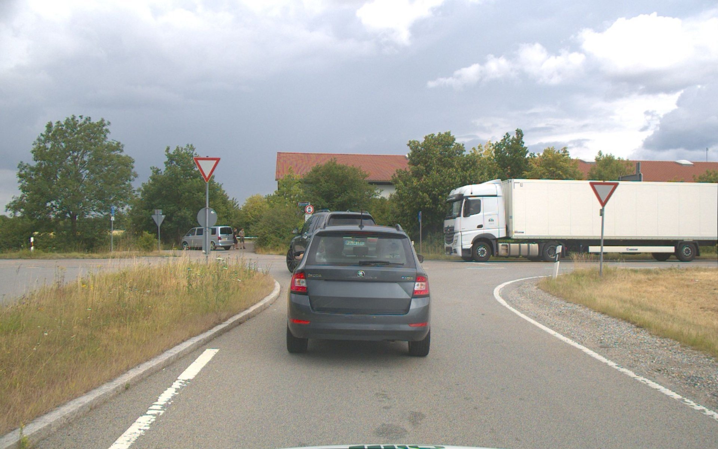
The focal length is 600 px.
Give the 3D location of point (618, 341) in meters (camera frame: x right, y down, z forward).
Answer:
(3.62, 1.63, 8.60)

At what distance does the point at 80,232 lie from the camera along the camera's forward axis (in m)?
39.7

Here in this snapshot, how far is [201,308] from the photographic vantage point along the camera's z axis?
9.14 meters

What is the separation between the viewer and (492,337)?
8.41 metres

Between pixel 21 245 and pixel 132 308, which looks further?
pixel 21 245

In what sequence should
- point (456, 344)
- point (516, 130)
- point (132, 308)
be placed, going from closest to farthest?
point (456, 344) → point (132, 308) → point (516, 130)

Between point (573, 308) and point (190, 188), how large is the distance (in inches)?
1850

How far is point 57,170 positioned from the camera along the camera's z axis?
37.3m

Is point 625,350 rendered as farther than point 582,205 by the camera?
No

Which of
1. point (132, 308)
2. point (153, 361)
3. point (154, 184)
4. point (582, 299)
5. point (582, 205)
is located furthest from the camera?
point (154, 184)

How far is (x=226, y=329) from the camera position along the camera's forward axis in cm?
805

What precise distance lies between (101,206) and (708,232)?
35.3 meters

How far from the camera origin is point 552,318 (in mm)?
10598

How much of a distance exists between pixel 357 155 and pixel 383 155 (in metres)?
3.17

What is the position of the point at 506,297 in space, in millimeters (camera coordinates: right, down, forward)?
(3108, 1603, 13224)

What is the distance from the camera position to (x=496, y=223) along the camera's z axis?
30.2 metres

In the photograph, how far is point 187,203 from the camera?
5662 centimetres

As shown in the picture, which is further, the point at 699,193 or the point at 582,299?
the point at 699,193

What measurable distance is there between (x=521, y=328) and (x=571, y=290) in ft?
16.6

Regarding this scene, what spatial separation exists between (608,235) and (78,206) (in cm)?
3047

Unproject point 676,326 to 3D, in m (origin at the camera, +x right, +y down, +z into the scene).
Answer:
(4.67, 1.51, 9.07)

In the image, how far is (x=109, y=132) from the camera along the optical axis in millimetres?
40573

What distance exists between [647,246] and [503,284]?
19151mm
